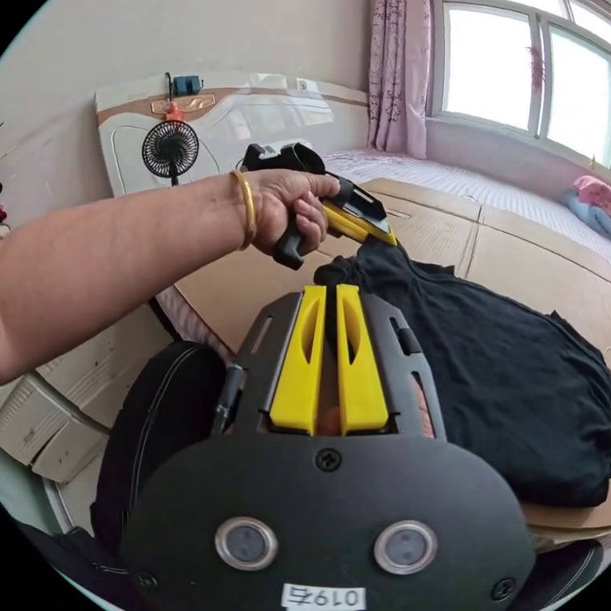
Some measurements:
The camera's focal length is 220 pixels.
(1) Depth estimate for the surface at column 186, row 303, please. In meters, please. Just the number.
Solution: 0.51
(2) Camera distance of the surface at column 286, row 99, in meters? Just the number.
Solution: 1.34
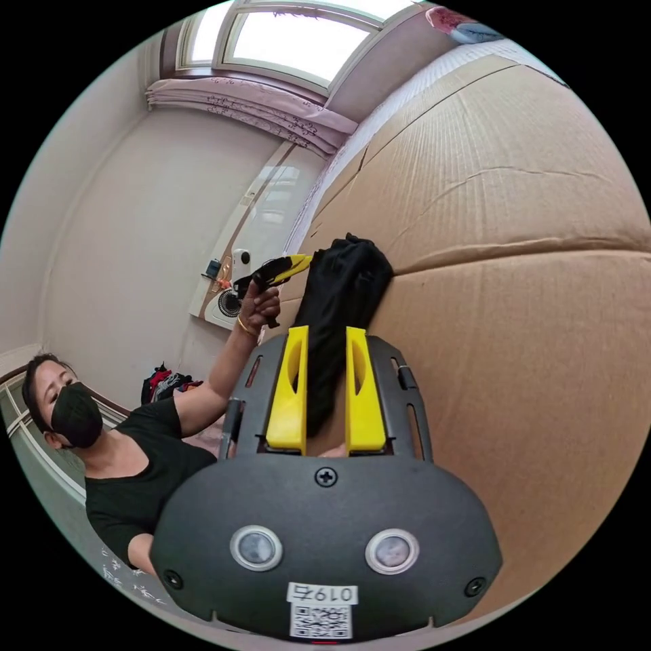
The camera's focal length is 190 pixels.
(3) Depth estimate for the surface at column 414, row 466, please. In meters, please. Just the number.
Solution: 0.05
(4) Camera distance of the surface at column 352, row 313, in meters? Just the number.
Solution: 0.29
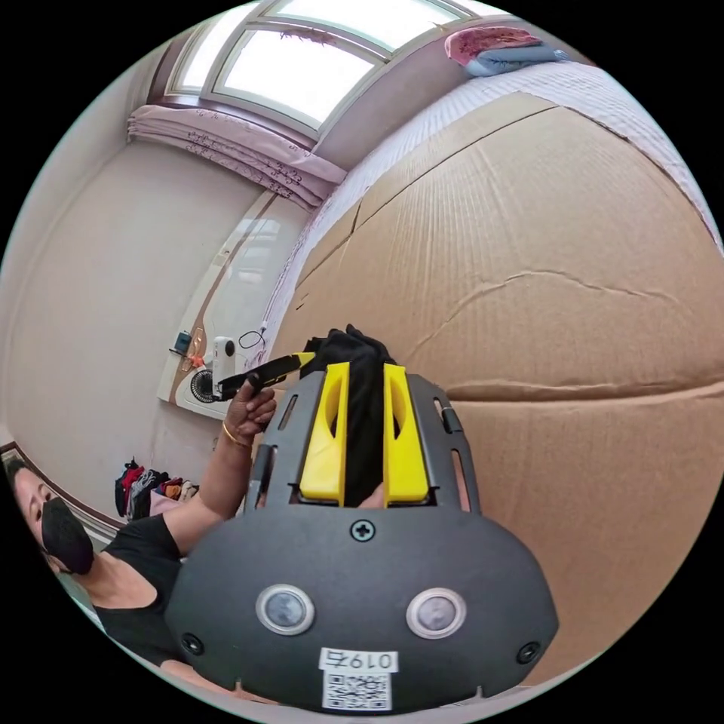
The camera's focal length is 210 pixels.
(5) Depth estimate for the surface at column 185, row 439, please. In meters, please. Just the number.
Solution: 1.51
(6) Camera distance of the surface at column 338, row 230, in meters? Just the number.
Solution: 0.97
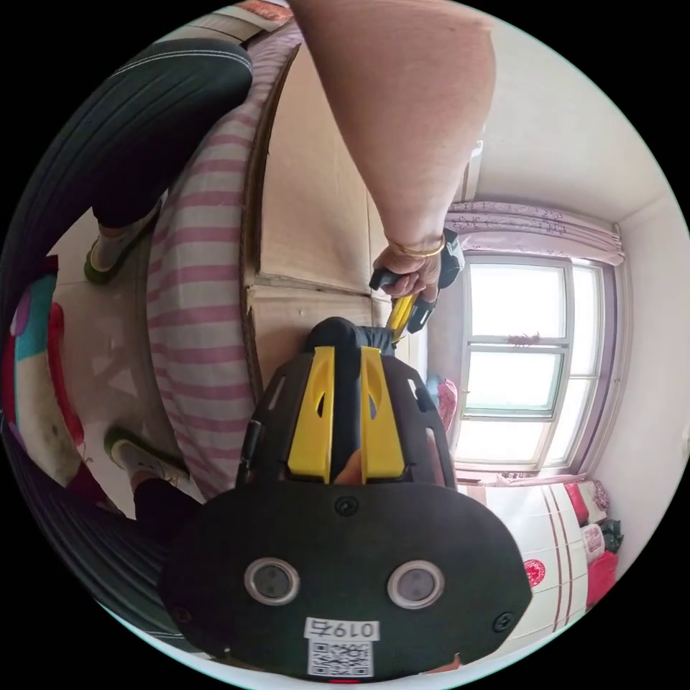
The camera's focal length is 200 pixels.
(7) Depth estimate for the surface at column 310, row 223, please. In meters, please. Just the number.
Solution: 0.25
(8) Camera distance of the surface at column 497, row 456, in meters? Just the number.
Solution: 2.91
